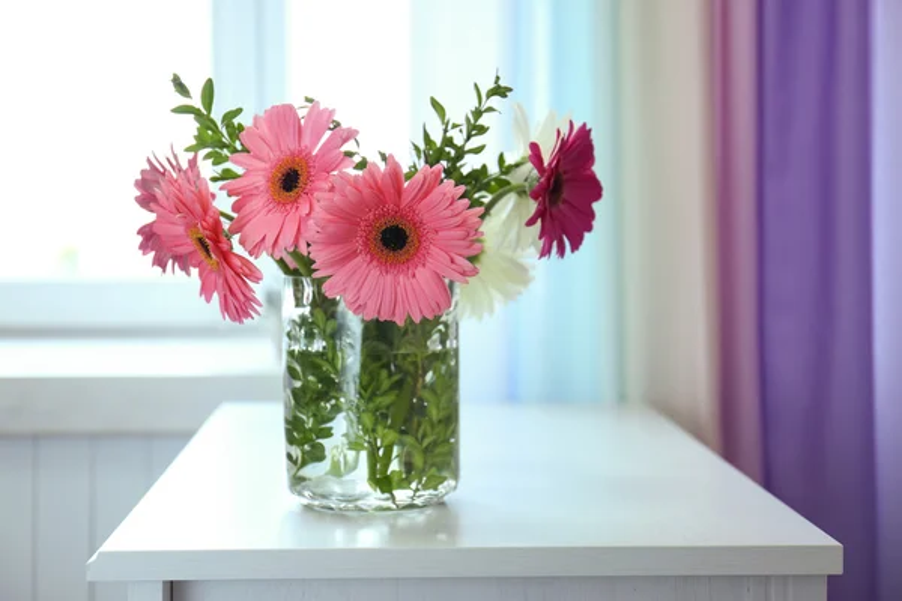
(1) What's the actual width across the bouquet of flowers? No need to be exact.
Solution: Roughly 29 cm.
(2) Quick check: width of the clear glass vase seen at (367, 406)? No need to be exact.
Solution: That'd be about 12 cm.
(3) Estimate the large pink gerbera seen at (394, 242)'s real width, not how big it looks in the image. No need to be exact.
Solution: Something like 10 cm.
